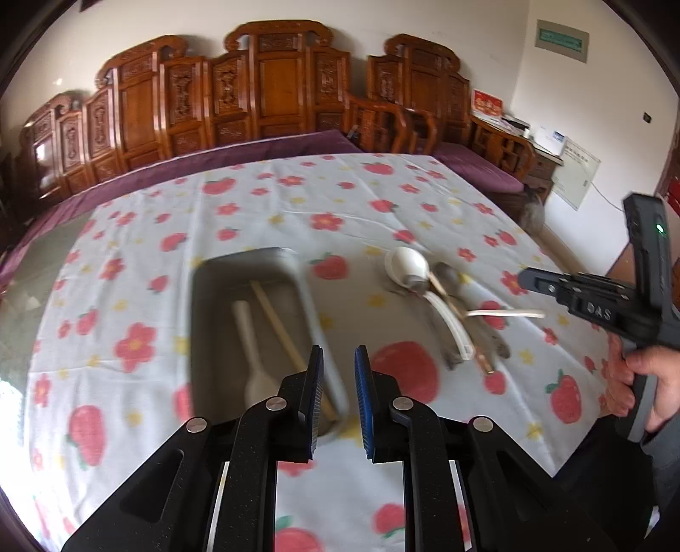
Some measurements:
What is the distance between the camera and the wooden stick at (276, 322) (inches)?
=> 11.2 in
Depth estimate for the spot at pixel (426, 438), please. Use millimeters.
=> 61 mm
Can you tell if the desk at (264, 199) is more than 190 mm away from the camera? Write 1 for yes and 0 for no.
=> 1
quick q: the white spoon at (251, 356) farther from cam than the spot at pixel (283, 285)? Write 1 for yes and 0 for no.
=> 0
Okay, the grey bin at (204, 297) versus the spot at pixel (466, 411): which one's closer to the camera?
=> The spot at pixel (466, 411)
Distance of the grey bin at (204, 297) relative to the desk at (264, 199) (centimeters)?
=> 25.7 cm
